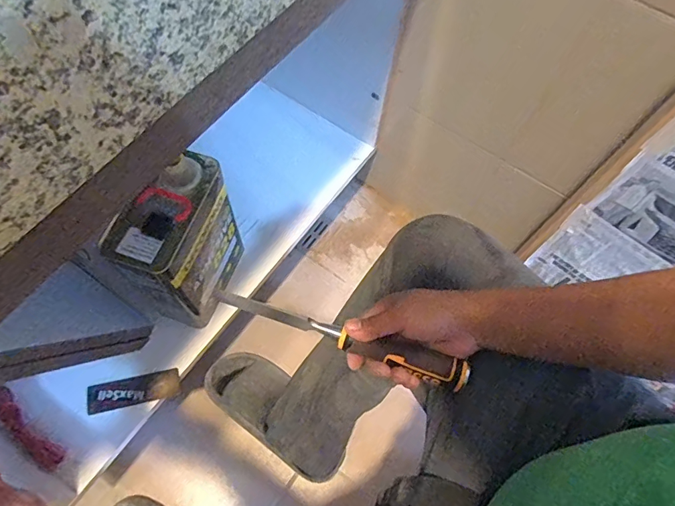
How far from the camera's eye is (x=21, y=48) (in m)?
0.20

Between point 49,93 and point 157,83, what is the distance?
0.07 meters

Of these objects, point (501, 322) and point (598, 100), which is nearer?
point (501, 322)

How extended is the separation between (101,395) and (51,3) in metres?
0.63

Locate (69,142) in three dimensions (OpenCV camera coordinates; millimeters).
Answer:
(-148, -61, 246)

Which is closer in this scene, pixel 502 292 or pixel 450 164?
pixel 502 292

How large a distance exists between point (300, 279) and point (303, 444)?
1.162 ft

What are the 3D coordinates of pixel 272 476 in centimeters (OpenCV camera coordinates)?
(-11.6, 40.1, 79.8)

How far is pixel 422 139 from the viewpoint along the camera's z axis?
820 millimetres

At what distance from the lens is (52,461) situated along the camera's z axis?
2.080 ft

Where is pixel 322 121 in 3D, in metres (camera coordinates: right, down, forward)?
(-0.030, -0.265, 0.896)

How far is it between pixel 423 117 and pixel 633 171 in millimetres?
378

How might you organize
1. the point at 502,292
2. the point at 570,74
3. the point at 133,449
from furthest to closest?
the point at 133,449 > the point at 570,74 > the point at 502,292

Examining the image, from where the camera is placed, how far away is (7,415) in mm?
647

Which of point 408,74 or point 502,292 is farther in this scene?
point 408,74

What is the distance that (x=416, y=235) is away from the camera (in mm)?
550

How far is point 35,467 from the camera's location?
2.004ft

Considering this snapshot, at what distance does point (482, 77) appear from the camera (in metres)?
0.67

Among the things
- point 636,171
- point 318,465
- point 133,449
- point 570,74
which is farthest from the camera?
point 133,449

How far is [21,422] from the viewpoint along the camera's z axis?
64.7 centimetres

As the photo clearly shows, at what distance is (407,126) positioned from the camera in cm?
81.8

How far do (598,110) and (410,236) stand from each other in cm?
31.9

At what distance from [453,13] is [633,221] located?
1.184ft
